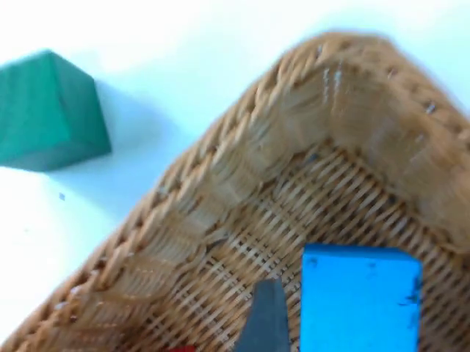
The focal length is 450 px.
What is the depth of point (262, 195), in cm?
25.2
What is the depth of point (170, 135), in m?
0.273
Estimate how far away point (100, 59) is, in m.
0.281
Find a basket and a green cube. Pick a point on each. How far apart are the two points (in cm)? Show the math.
Basket: pixel (343, 148), depth ≈ 24.5 cm
Green cube: pixel (53, 127), depth ≈ 23.0 cm
Gap in the image plane ≈ 15.2 cm
Depth gap = 24.5 - 23.0 = 1.5 cm
Straight-line distance = √(gap in the image plane² + depth gap²) = √(15.2² + 1.5²) = 15.3 cm
